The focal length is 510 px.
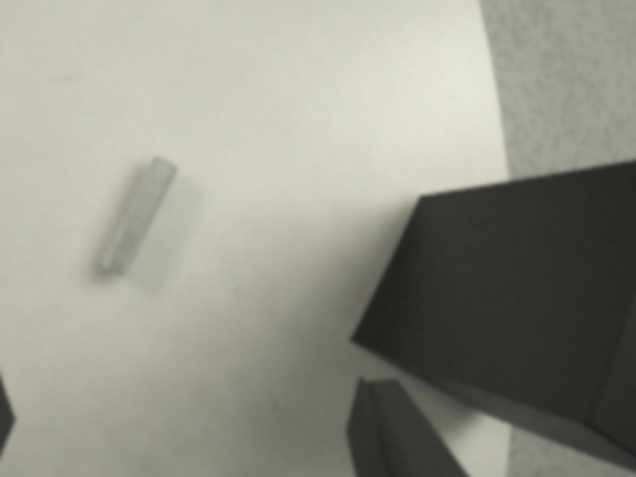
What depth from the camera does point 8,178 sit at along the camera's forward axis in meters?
0.122

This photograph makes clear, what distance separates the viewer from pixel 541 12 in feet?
0.686

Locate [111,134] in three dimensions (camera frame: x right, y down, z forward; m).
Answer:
(-0.059, -0.030, 0.134)

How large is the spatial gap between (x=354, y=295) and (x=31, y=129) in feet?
0.369

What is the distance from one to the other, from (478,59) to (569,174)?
3.73 inches

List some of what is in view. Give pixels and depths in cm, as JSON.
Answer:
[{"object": "box", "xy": [569, 312], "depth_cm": 9.4}]

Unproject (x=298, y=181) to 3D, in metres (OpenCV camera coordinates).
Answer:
(-0.006, -0.018, 0.157)

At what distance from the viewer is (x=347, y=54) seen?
0.165 meters

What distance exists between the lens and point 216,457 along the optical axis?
0.480 feet

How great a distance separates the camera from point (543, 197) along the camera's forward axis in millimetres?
118

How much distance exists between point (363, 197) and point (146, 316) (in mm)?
79

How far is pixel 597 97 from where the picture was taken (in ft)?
0.732

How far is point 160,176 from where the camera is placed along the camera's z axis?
0.133 m

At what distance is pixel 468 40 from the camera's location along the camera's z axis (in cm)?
18.8
